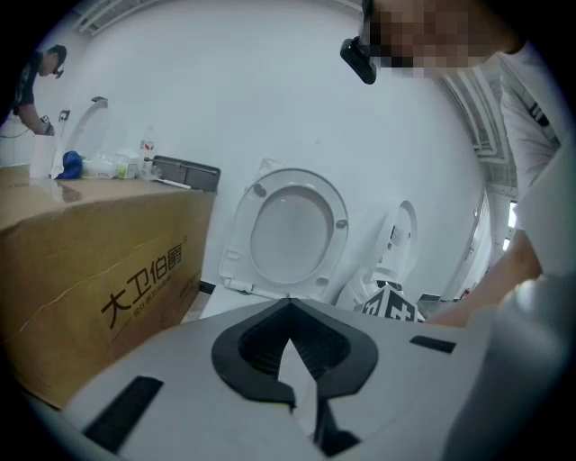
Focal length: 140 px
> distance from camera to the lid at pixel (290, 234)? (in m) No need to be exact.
Along the camera's viewing axis, the lid at pixel (290, 234) is 0.41 meters out.
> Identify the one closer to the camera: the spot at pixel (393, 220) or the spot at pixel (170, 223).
For the spot at pixel (393, 220) versus the spot at pixel (170, 223), closer to the camera is the spot at pixel (170, 223).
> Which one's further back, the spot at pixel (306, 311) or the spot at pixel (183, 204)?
Comparing the spot at pixel (306, 311) with the spot at pixel (183, 204), the object at greater depth is the spot at pixel (183, 204).
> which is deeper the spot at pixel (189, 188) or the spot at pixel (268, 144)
Between the spot at pixel (189, 188) and the spot at pixel (268, 144), the one lying at greater depth is the spot at pixel (268, 144).
